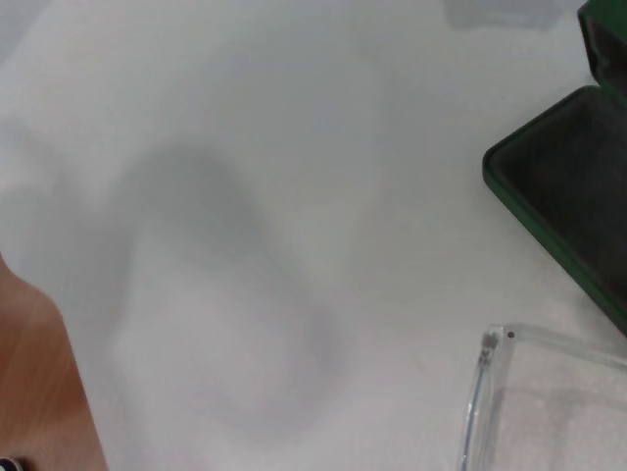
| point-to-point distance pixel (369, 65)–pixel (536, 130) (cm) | 10 |
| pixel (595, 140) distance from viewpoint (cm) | 26 |
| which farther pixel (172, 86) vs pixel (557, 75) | pixel (172, 86) |
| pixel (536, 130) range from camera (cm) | 26 |
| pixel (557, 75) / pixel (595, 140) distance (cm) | 5 |
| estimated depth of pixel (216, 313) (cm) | 29 |
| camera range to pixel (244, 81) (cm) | 34 |
